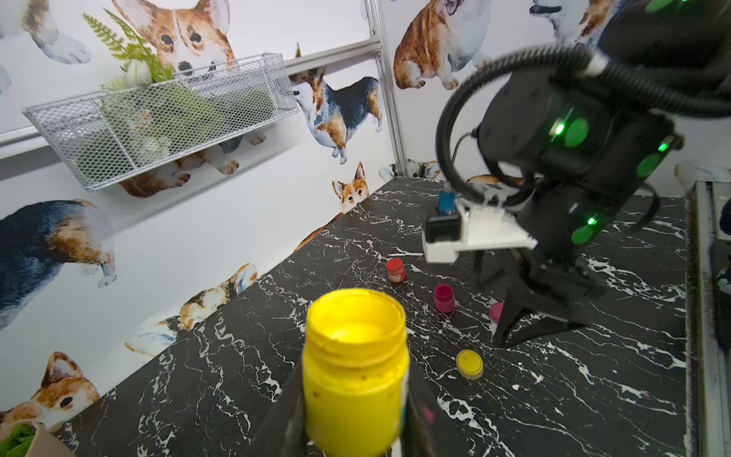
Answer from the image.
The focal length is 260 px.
[INFO] range to the open yellow paint jar at (x=354, y=371): 7cm
[INFO] sensor-to-point at (x=165, y=237) distance: 55cm
[INFO] line length the point at (x=165, y=237) to the open yellow paint jar at (x=354, y=371): 64cm
[INFO] the point at (x=629, y=97)/the point at (x=183, y=152) closer to camera: the point at (x=629, y=97)
[INFO] depth of the point at (x=644, y=26): 16cm
[INFO] Euclidean the point at (x=149, y=200)–the point at (x=629, y=97): 70cm
[INFO] depth to the point at (x=498, y=146): 18cm
